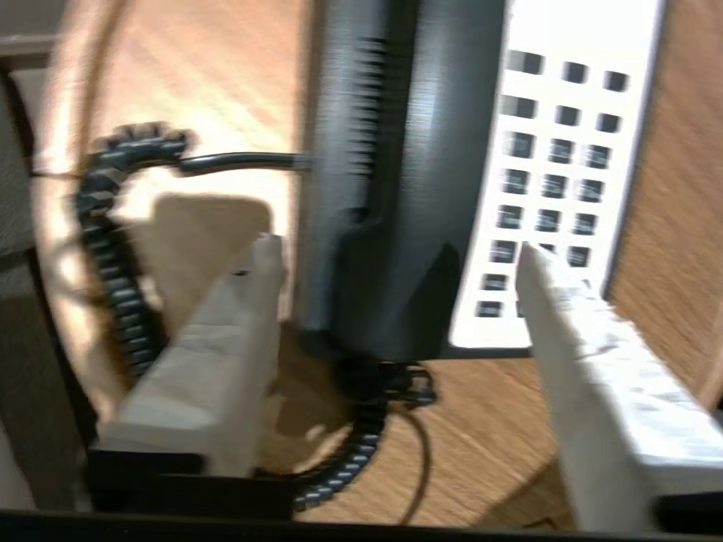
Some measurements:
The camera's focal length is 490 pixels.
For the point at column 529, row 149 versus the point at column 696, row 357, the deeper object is the point at column 696, row 357.
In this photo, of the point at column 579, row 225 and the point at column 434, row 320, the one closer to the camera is the point at column 434, row 320.
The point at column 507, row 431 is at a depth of 28 centimeters.
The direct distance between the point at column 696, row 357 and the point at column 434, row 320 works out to 24 centimeters.
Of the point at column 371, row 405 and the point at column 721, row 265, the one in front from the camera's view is the point at column 371, row 405.
